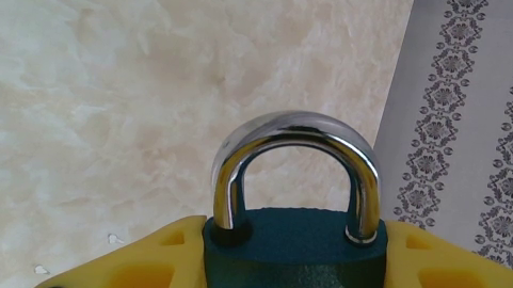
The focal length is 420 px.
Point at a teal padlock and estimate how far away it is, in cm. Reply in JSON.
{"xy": [294, 275], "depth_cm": 7.6}
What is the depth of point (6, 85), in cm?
24.0
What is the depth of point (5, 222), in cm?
25.2
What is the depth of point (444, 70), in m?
0.732
